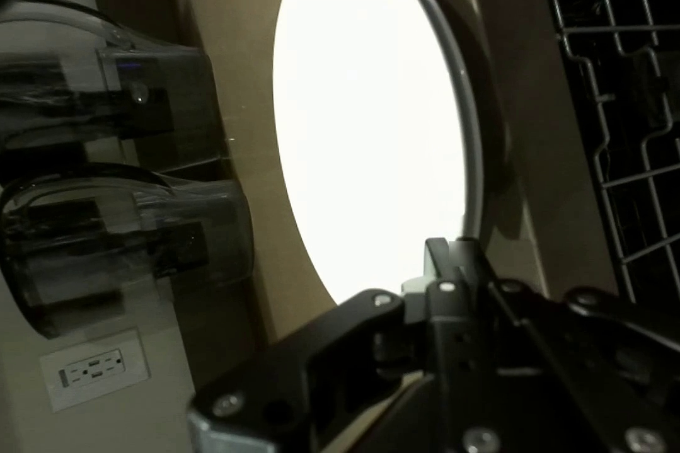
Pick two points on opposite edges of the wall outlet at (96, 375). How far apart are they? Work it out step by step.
Physical size ≈ 7.7 cm
Edges: (86, 343), (102, 394)
Size in pixels = √((102 − 86)² + (394 − 343)²) = 53 px
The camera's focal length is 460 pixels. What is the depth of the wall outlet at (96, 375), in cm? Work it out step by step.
Distance = focal length × physical size / size in pixels = 460 × 7.7 / 53 = 66.8 cm
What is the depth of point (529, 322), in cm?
10.4
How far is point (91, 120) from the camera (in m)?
0.558
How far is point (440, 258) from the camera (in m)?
0.151
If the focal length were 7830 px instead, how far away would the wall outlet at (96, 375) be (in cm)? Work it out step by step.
Distance = focal length × physical size / size in pixels = 7830 × 7.7 / 53 = 1137.6 cm
